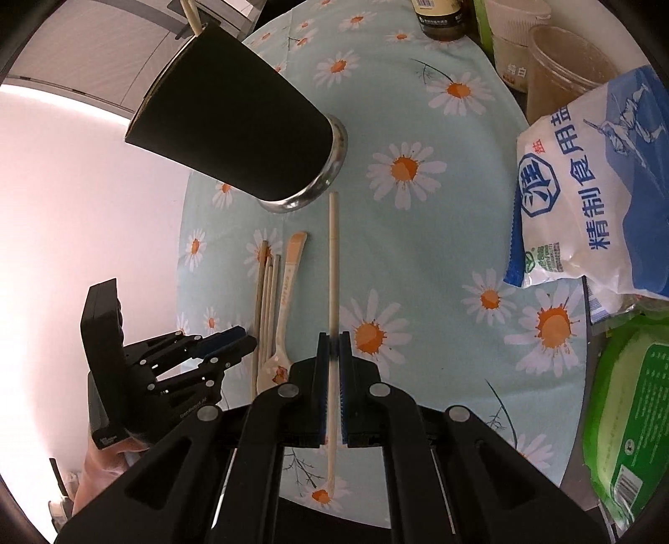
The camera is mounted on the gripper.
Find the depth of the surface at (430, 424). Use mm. Around 70 mm.
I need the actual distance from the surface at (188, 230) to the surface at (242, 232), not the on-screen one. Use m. Around 0.144 m, point to point.
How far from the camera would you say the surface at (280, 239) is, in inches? The surface at (280, 239) sits about 9.6 in away.
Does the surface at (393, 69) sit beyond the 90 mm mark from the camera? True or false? True
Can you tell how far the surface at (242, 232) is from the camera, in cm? 27.5 cm, roughly.
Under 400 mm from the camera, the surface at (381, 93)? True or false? True
